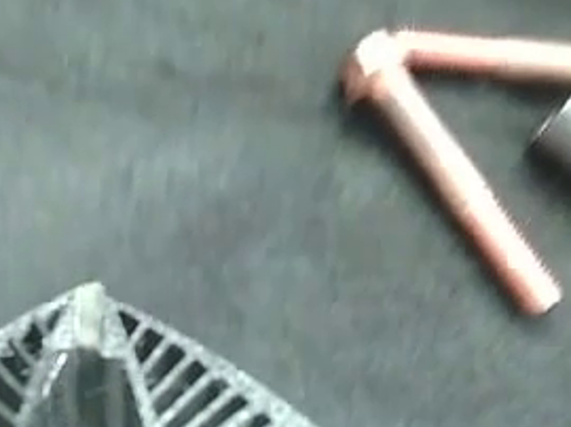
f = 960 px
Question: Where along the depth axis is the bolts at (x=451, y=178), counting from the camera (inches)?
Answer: ~8.7in

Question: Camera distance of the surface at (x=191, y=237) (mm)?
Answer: ~210mm

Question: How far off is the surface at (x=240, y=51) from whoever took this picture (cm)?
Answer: ~23.1cm

